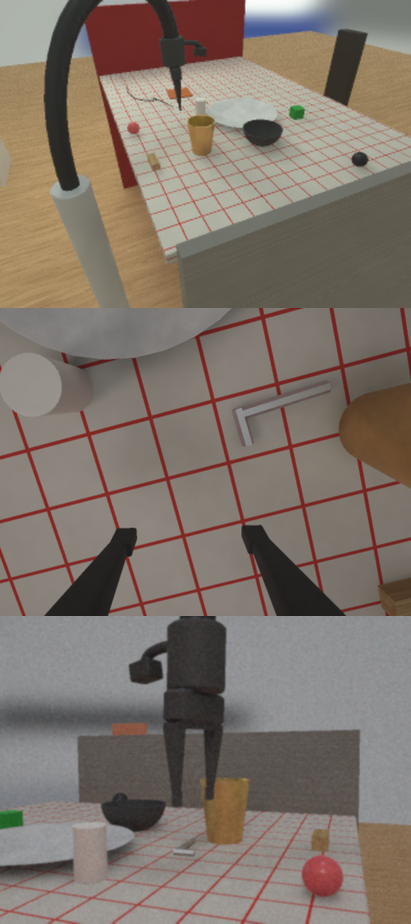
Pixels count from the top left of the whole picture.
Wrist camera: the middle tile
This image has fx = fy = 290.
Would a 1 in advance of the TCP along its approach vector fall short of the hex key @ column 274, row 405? yes
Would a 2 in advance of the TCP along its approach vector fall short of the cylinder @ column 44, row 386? no
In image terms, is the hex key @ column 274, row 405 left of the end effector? no
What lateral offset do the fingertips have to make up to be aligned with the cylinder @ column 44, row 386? 8.3 cm to the left
